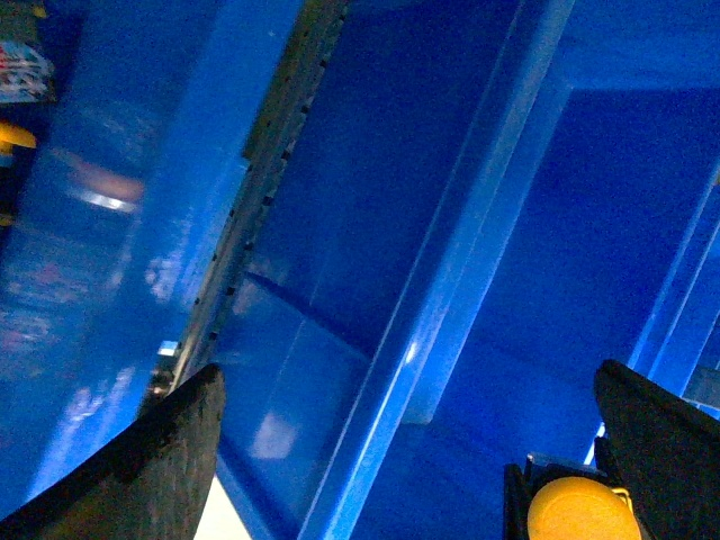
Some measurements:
Can you see whether pixel <430, 248> or pixel <144, 459> is farther from the camera? Pixel <430, 248>
What's the length of the vector from pixel <621, 425> to pixel <144, 459>? 9.0 cm
Verify: pixel <168, 438> has smaller depth from the camera than pixel <525, 194>. Yes
